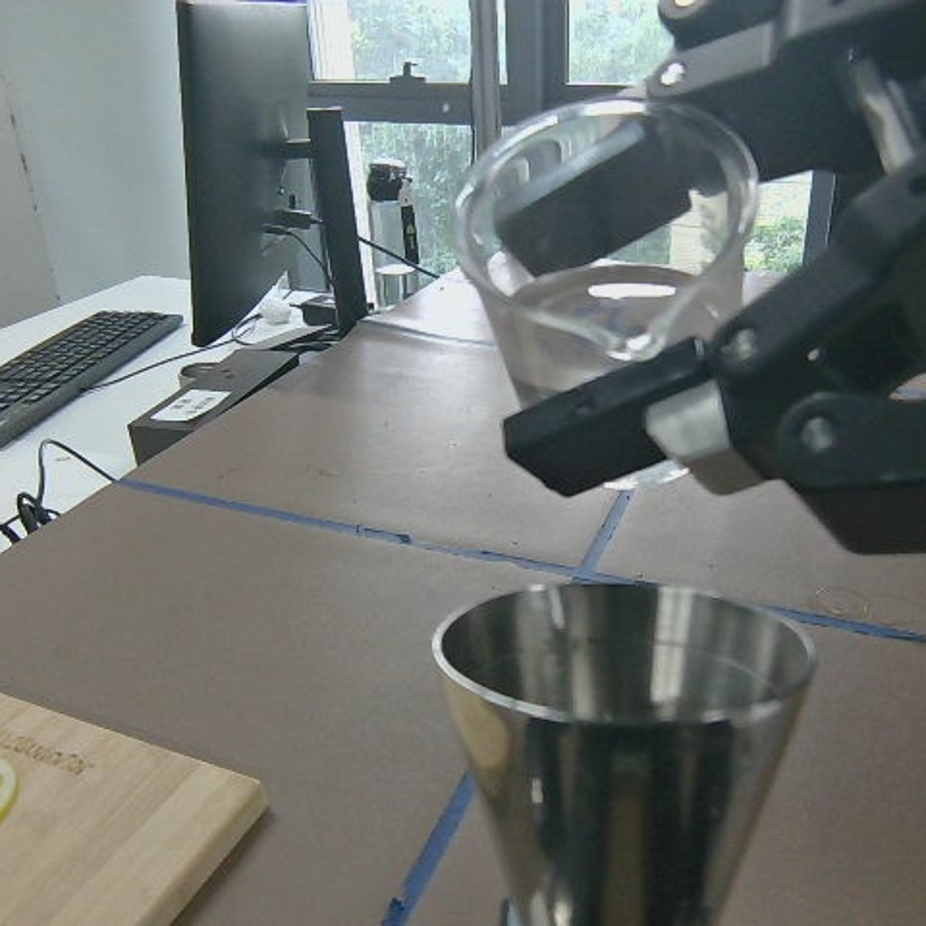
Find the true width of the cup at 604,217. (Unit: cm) 5.2 centimetres
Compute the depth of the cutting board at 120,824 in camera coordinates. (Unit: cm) 40.5 centimetres
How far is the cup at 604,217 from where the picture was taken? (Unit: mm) 166 millimetres
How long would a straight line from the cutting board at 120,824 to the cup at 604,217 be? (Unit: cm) 37.6 centimetres
